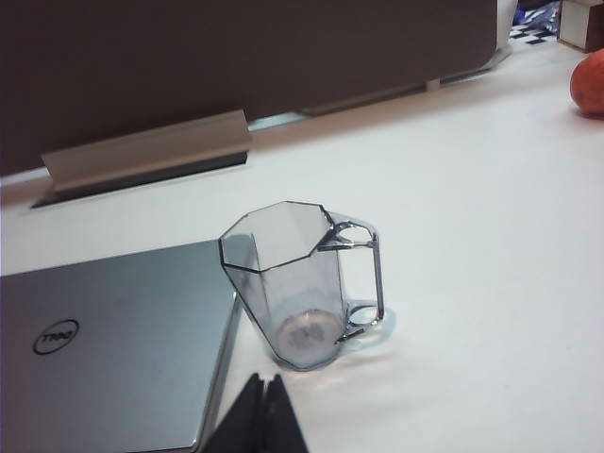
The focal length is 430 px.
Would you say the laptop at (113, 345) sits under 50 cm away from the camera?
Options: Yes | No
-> Yes
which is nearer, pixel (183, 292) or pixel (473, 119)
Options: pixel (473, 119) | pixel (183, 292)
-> pixel (183, 292)
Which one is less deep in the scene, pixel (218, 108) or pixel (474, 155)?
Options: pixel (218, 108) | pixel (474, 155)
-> pixel (474, 155)
